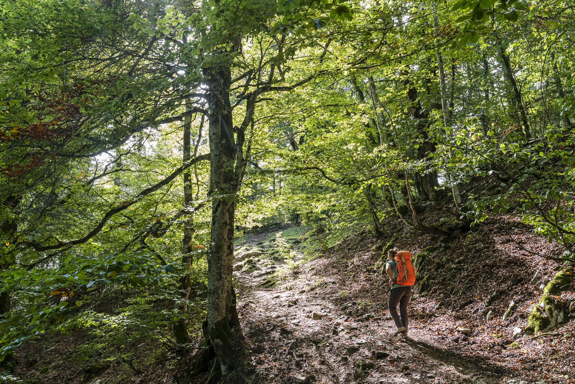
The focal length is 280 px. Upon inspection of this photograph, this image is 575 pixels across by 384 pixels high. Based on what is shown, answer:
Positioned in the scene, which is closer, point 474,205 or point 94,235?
point 474,205

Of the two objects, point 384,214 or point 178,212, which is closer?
point 178,212

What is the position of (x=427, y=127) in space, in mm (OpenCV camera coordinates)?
(3422, -1570, 6852)

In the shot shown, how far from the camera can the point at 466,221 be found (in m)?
7.58

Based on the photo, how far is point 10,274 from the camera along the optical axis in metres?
3.50

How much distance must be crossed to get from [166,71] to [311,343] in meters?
6.07

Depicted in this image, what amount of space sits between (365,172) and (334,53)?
3195mm

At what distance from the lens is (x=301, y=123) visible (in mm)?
11766

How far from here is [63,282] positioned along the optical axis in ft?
10.1

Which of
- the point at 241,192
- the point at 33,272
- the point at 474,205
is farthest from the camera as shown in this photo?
the point at 241,192

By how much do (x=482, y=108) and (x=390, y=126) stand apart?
2622mm

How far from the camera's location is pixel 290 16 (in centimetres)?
299

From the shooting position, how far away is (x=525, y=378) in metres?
3.57

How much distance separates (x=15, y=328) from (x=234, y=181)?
12.2ft

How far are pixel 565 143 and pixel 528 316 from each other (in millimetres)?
2955

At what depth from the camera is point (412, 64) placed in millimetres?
9250

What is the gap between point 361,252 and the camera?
11445 millimetres

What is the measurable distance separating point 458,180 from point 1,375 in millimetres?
10694

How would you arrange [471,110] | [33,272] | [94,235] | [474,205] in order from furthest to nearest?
1. [471,110]
2. [94,235]
3. [474,205]
4. [33,272]

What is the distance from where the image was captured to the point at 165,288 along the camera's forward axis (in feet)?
16.2

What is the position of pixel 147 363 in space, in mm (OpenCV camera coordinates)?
(-3664, 4485, 7336)

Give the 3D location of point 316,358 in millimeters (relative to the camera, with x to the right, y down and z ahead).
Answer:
(564, 3213, 5406)

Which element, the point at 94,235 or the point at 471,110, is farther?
the point at 471,110
